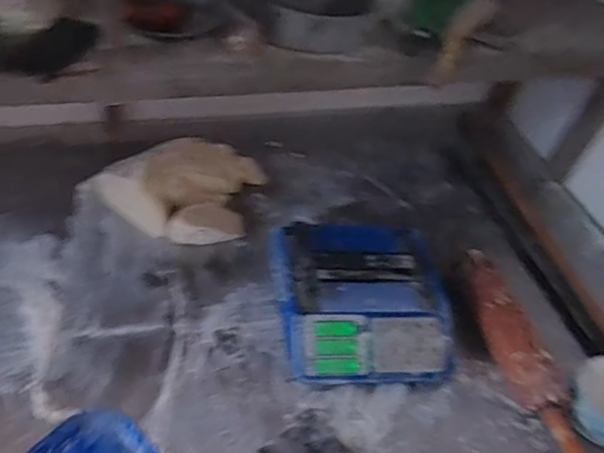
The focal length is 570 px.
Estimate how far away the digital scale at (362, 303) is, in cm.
89.9
